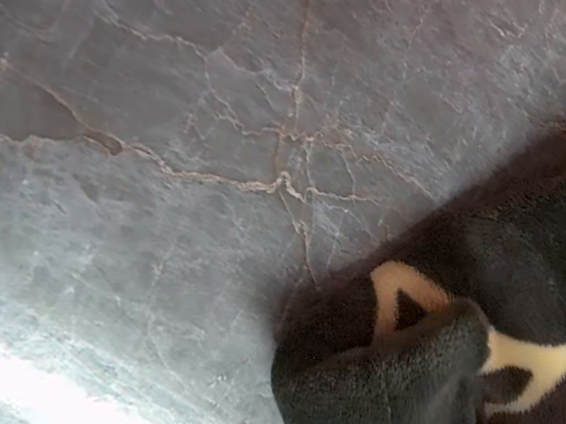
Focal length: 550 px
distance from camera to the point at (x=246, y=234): 19 centimetres
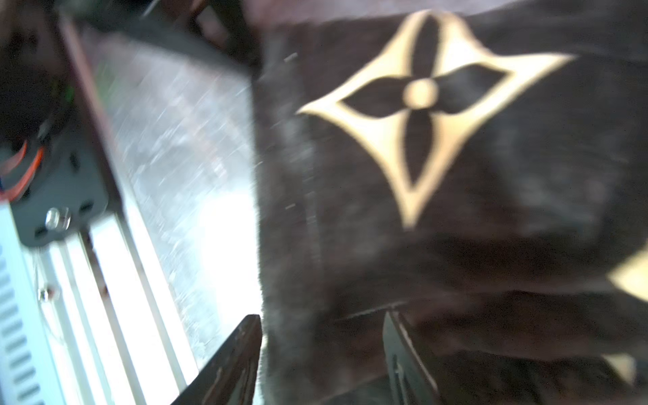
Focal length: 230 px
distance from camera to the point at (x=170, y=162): 18 centimetres
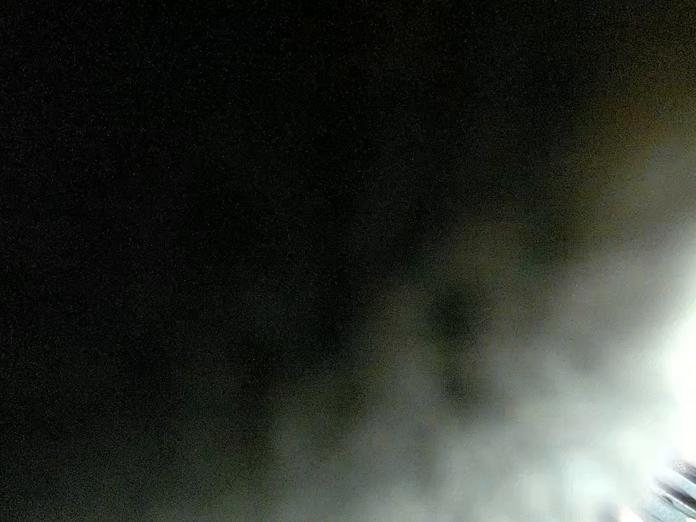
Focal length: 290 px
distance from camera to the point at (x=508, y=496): 6 centimetres
